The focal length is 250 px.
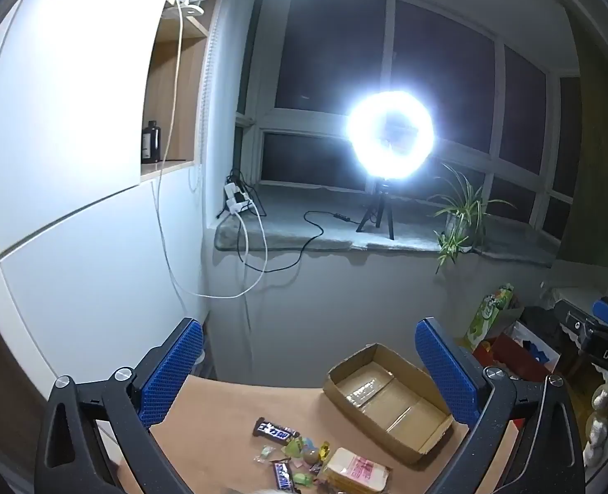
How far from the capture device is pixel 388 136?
28.03 inches

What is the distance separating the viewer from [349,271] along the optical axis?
812 mm

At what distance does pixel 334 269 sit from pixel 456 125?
1.306m

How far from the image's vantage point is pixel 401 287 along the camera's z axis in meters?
0.839

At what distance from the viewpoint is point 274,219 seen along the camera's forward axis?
867 millimetres

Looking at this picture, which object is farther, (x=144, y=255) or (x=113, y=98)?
(x=144, y=255)

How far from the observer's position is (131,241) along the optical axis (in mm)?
373

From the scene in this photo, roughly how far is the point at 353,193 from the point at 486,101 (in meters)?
1.187

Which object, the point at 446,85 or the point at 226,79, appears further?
the point at 446,85

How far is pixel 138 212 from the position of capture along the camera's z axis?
1.258 ft

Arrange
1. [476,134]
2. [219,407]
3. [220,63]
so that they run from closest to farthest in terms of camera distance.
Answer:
1. [219,407]
2. [220,63]
3. [476,134]

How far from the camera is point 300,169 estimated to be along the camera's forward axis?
1433 millimetres

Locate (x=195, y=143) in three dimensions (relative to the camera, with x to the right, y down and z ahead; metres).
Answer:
(-0.308, -0.294, 0.632)

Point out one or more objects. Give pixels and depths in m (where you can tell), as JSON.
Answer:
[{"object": "dark chocolate bar", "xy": [276, 431], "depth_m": 0.363}, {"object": "brown table", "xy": [231, 418], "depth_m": 0.389}, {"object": "pale wrapped cake", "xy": [357, 473]}, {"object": "cardboard box", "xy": [390, 401], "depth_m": 0.446}]

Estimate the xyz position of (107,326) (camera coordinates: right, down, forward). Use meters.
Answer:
(-0.309, 0.125, 0.296)

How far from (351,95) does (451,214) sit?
0.909m

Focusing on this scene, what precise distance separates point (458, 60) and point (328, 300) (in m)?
1.670

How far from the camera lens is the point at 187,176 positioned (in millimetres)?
586
